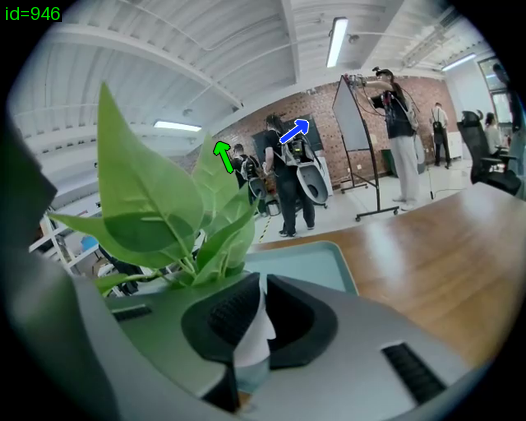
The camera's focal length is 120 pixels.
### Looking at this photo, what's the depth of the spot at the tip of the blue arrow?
1.92 m.

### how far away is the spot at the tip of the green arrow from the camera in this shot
3.23 m.

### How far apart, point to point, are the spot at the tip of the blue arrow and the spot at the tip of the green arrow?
2.43 m.

